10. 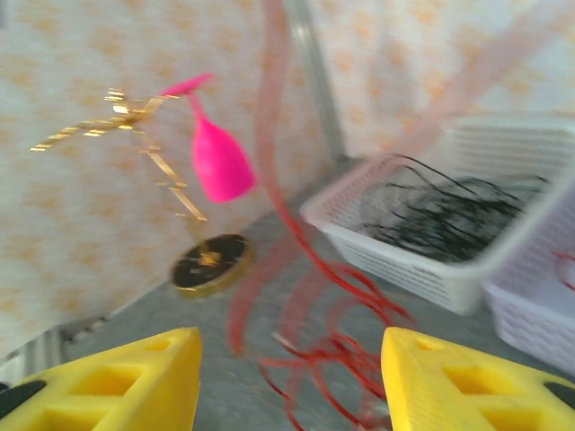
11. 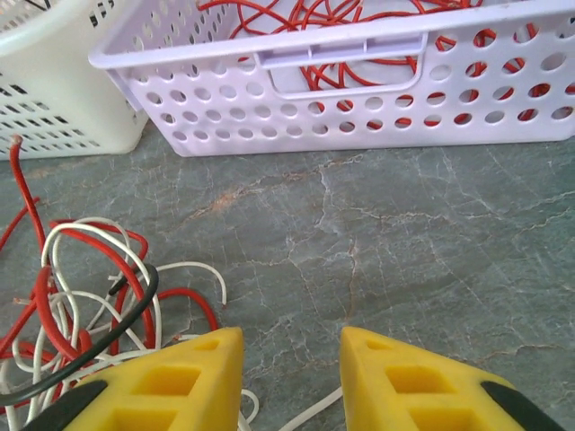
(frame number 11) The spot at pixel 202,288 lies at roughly 18 cm from the camera.
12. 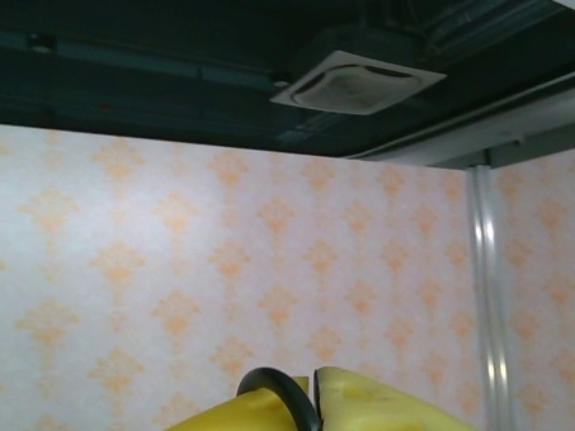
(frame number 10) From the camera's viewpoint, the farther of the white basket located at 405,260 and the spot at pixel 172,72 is the spot at pixel 172,72.
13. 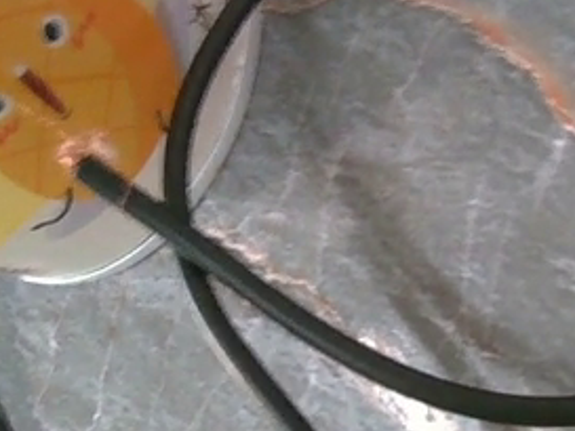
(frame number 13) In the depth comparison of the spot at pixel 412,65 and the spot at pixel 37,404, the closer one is the spot at pixel 412,65.
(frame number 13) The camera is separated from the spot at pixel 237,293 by 11 cm.
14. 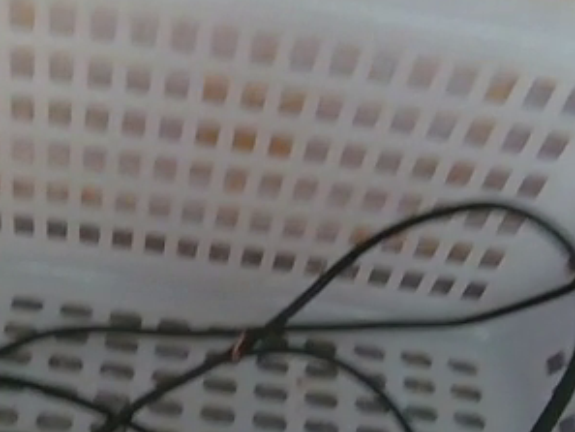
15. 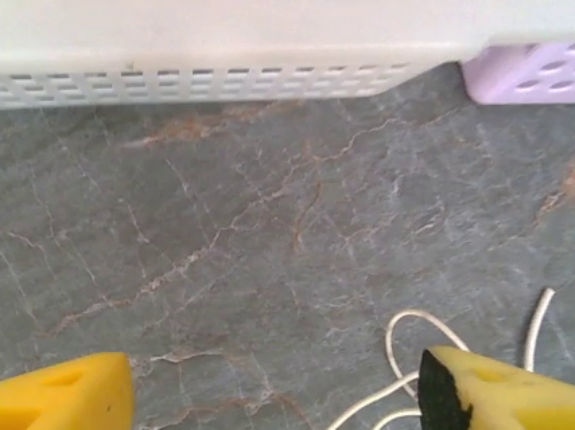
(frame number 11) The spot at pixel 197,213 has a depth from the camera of 21 cm.
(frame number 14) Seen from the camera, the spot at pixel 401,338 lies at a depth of 25 cm.
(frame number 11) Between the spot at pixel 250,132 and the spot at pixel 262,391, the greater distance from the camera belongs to the spot at pixel 250,132.
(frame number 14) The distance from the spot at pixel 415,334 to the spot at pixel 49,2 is 15 cm.
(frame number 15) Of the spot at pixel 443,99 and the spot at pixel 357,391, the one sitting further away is the spot at pixel 443,99.
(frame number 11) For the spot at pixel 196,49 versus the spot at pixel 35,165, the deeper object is the spot at pixel 35,165.
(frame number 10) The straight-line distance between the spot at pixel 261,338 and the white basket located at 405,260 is 22 cm.
